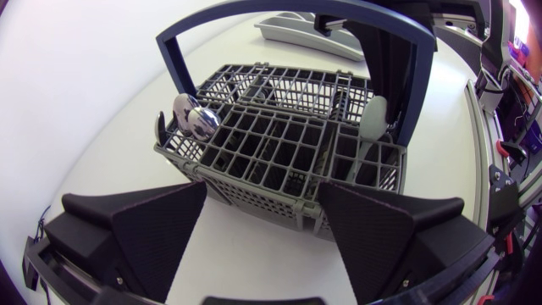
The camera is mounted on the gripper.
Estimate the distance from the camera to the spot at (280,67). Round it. 20 centimetres
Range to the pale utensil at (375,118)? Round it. 12 centimetres
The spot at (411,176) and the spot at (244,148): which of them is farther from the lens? the spot at (411,176)
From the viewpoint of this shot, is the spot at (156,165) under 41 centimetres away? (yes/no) yes
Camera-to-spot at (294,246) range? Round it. 20 centimetres
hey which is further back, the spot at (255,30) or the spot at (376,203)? the spot at (255,30)
